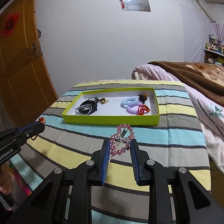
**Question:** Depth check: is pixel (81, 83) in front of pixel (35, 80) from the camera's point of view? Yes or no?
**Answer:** Yes.

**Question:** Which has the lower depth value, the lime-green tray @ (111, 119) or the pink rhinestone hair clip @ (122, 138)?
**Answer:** The pink rhinestone hair clip.

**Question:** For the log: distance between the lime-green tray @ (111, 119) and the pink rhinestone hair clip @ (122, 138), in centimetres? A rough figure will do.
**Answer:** Approx. 13 centimeters.

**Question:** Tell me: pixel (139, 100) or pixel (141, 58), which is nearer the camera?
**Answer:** Pixel (139, 100).

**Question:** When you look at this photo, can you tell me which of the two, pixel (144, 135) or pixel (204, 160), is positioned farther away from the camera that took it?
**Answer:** Pixel (144, 135).

